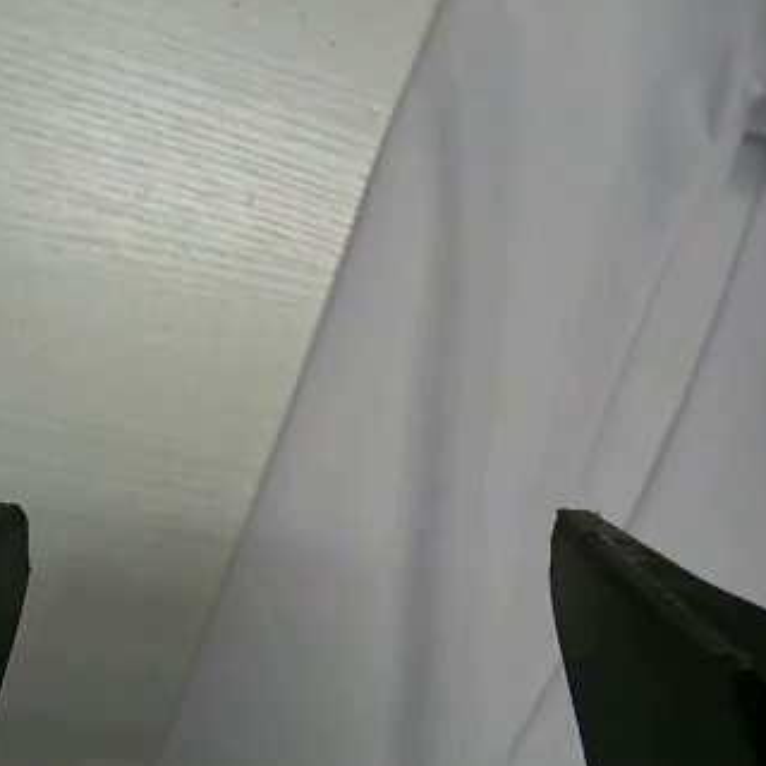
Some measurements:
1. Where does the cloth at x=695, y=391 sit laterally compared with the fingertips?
Right 12.6 centimeters
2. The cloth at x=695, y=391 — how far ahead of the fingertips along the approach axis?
Approx. 11.8 centimeters
